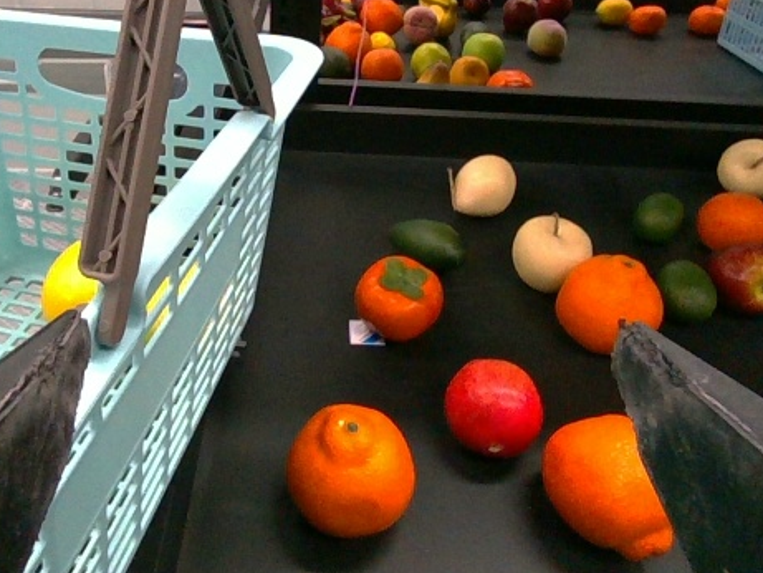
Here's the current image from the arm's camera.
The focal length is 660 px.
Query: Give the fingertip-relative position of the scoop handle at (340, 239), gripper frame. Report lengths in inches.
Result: no scoop handle visible
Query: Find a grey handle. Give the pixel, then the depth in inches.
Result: (151, 77), 7.1 in
